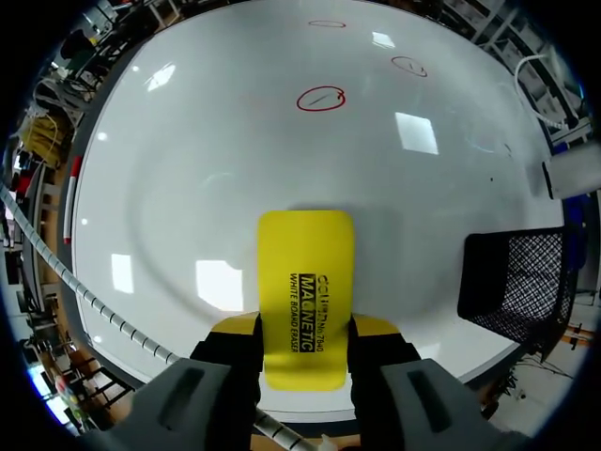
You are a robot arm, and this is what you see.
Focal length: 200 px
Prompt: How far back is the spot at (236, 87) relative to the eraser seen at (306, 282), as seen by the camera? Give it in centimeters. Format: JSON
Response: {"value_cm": 4.6}

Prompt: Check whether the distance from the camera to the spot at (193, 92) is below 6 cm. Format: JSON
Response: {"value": false}

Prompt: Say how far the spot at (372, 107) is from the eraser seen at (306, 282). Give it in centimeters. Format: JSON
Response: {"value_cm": 14.1}

